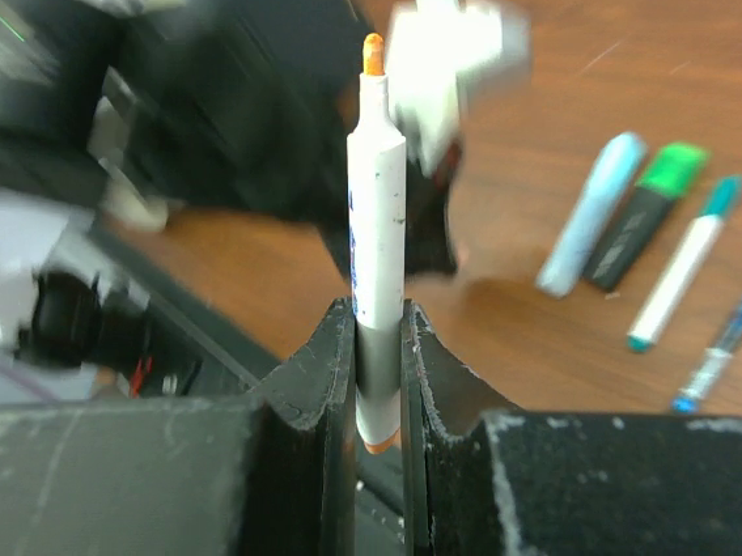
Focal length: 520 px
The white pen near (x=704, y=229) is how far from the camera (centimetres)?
31.2
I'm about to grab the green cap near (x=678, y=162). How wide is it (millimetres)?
28
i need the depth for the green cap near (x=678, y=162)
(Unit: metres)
0.325
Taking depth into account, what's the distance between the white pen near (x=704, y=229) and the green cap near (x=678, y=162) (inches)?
1.8
